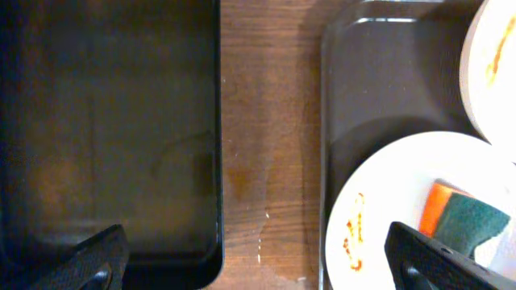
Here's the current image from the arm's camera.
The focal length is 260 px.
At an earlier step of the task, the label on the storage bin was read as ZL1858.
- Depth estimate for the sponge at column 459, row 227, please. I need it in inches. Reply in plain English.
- Close to 8.7 in.
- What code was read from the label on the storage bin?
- ZL1858
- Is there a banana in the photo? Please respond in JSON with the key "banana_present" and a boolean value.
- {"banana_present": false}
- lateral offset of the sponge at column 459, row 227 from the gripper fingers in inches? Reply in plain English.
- Close to 6.7 in right.
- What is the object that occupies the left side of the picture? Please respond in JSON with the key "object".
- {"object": "black tray"}
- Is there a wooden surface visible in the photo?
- Yes, a brown wooden surface is visible.
